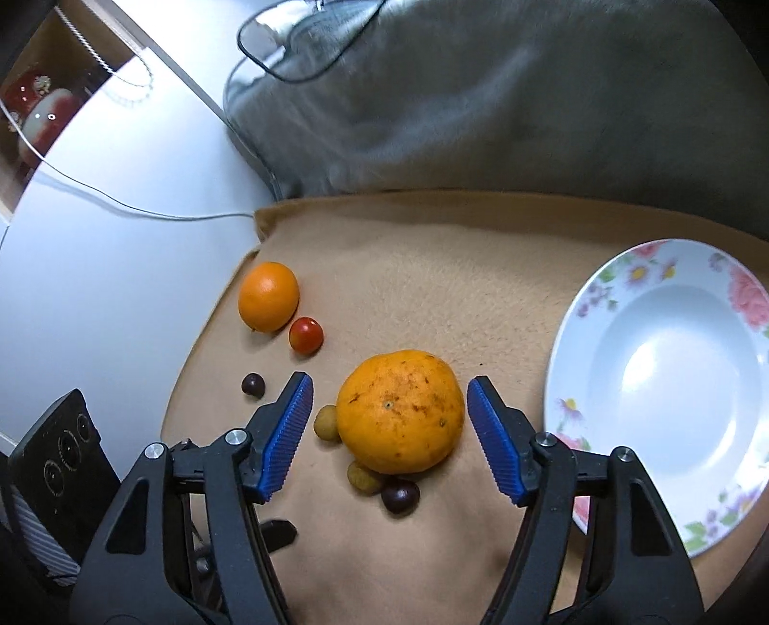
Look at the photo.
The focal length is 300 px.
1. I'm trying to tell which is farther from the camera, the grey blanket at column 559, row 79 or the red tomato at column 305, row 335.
Farther: the red tomato
